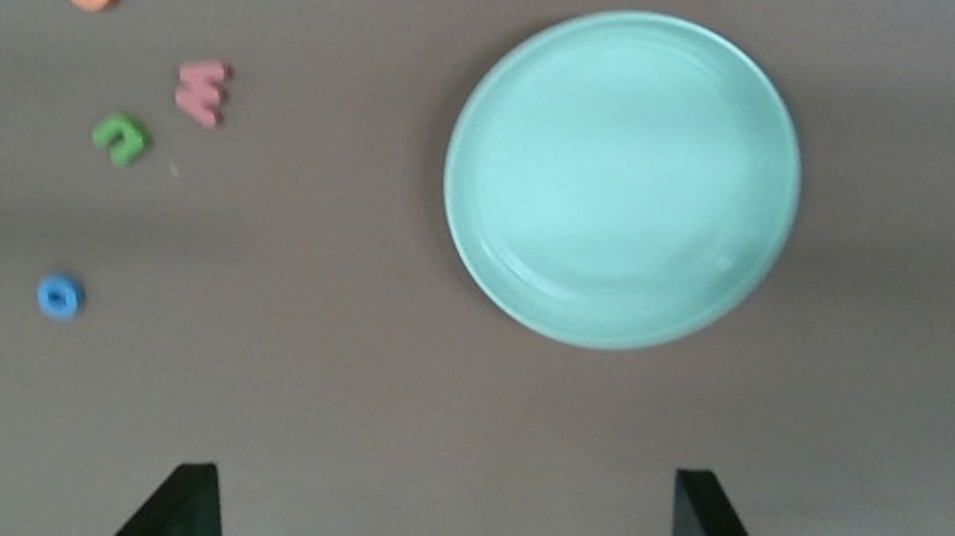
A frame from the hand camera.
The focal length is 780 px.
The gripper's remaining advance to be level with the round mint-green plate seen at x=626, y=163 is 292 millimetres.
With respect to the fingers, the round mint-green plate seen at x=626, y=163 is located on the right.
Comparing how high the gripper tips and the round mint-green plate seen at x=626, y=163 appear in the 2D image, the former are lower.
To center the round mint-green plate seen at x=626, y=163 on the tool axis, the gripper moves 84 millimetres right and 51 millimetres up.
